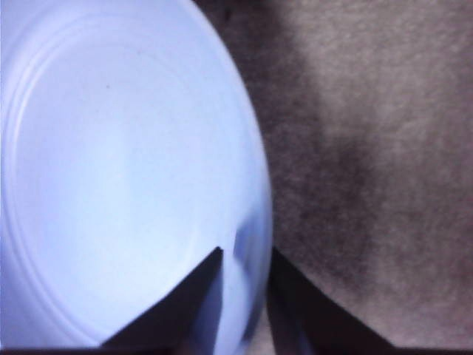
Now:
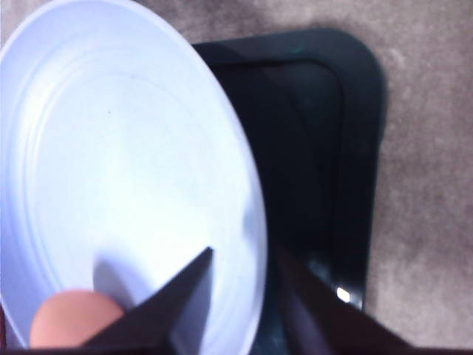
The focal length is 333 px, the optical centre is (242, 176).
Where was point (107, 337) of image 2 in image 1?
on the gripper
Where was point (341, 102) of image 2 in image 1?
out of view
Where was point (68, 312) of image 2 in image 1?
out of view
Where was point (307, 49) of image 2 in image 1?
out of view
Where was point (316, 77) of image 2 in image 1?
out of view
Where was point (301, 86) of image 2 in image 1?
out of view
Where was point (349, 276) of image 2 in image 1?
moved
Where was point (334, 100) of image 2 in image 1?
out of view
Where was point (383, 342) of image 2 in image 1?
on the gripper
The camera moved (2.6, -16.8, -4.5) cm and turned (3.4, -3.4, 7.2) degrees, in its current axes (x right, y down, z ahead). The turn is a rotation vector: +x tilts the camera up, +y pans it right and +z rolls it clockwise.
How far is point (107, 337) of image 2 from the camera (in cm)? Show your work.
Match in image 1: it moves with the camera, so can't triangulate
Estimated depth ≈ 6.8 cm
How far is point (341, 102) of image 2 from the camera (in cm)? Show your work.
Match in image 1: out of view, so can't triangulate
Estimated depth ≈ 11.4 cm
